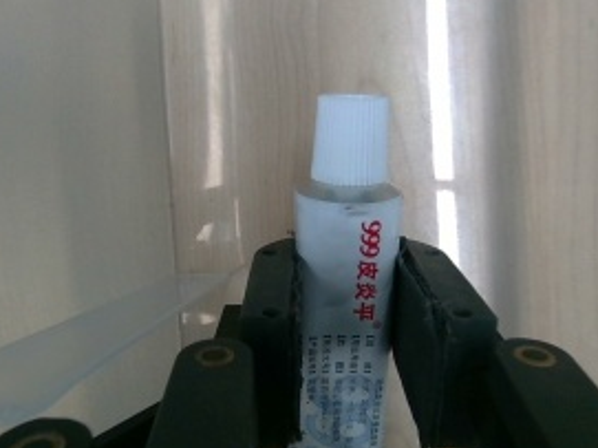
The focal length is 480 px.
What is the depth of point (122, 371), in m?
0.141
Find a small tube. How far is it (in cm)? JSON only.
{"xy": [347, 259], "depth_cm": 9.0}
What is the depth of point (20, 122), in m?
0.135
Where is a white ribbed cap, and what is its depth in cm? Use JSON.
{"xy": [349, 140], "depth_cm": 8.7}
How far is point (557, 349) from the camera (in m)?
0.073
